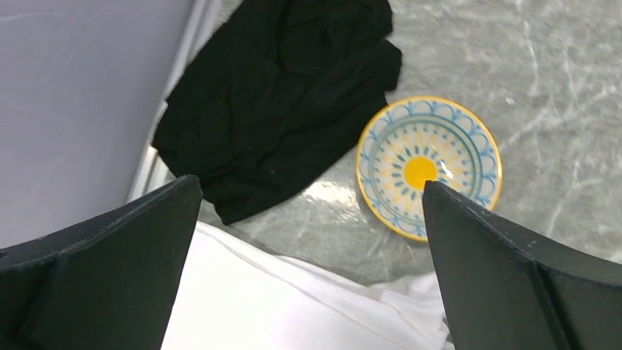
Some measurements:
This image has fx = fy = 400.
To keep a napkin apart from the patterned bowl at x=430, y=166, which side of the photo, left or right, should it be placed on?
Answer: Left
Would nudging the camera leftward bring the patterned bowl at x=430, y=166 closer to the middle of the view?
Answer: No
